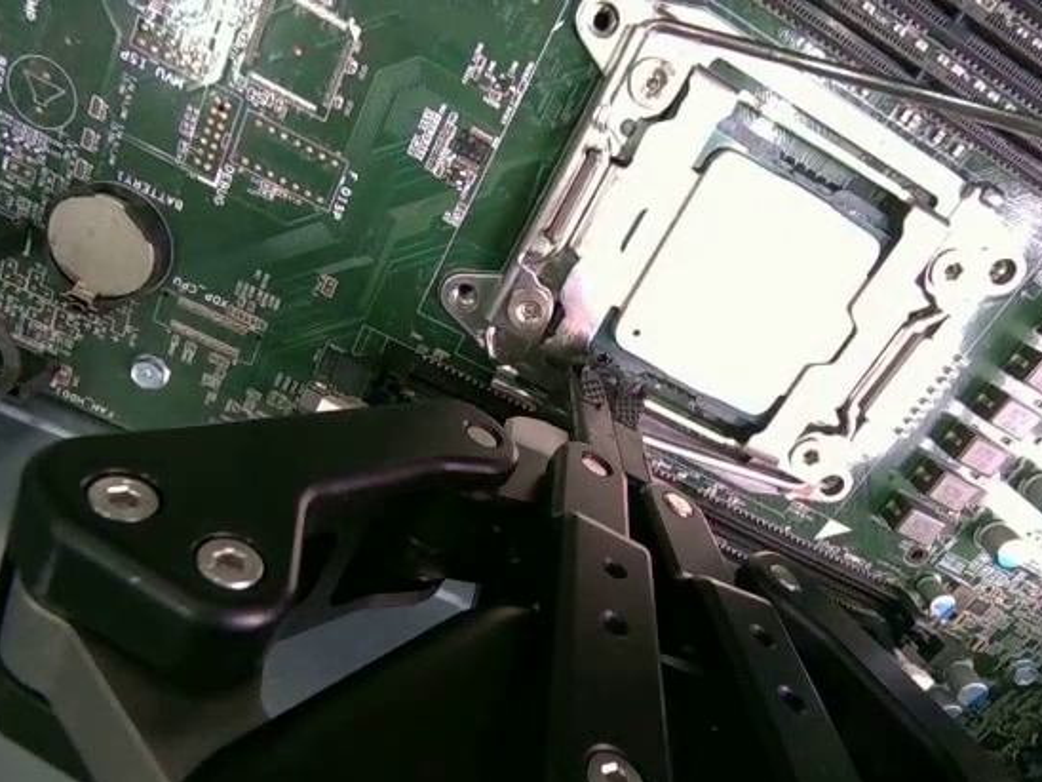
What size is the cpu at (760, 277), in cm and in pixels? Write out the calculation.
Physical size ≈ 4.3 cm
Edges: (694, 391), (810, 194)
Apparent size = √((810 - 694)² + (391 - 194)²) = 229 px
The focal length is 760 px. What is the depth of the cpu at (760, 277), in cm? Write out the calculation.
Distance = focal length × physical size / apparent size = 760 × 4.3 / 229 = 14.3 cm
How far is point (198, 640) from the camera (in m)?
0.07
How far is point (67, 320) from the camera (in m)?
0.15
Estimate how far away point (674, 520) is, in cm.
12.1
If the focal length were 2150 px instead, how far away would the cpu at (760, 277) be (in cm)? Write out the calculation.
Distance = focal length × physical size / apparent size = 2150 × 4.3 / 229 = 40.4 cm
